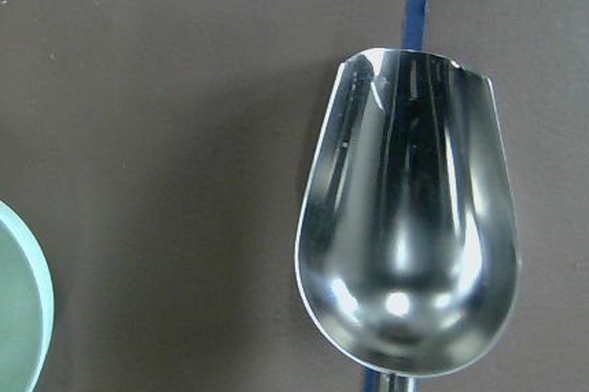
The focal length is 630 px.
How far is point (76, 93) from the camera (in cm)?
34.0
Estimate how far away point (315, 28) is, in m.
0.323
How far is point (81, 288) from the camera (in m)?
0.341
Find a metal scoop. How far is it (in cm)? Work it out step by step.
Pixel: (408, 252)
Opposite edges: (379, 48), (422, 376)
Apparent size = √((422 − 379)² + (376 − 48)²) = 331 px
Actual size ≈ 15.3 cm
Distance from the camera = focal length × actual size ÷ apparent size = 630 × 15.3 ÷ 331 = 29.1 cm
